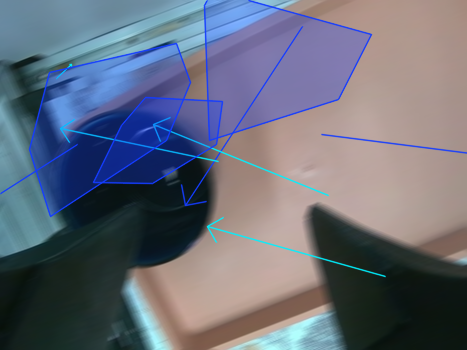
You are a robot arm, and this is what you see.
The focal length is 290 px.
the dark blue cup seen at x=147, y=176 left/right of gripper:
left
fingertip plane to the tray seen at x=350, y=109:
0.11 m
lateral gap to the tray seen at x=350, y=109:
0.10 m to the right
